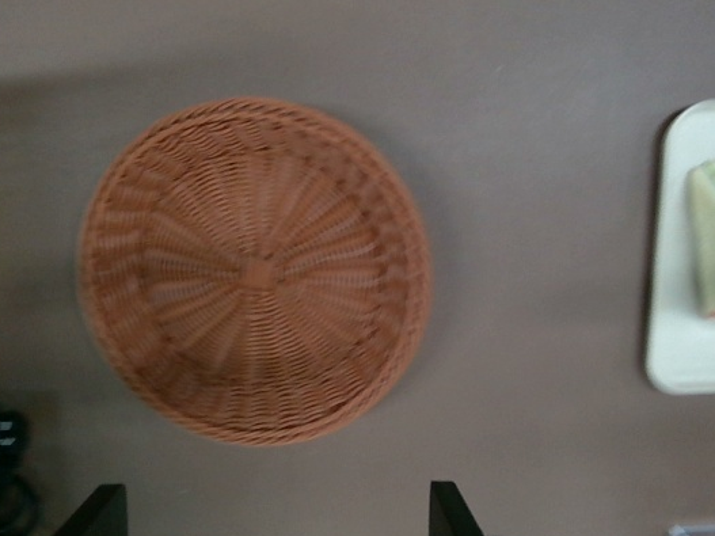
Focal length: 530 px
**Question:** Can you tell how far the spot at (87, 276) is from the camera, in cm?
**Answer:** 43.5 cm

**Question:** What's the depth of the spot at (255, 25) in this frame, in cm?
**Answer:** 45.0 cm

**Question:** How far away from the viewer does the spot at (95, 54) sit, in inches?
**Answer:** 17.9 in

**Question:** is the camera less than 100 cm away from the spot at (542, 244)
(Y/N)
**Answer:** Y

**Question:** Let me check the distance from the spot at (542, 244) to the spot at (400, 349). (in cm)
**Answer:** 16.3 cm

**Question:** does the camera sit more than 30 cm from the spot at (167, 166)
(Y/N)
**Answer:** Y

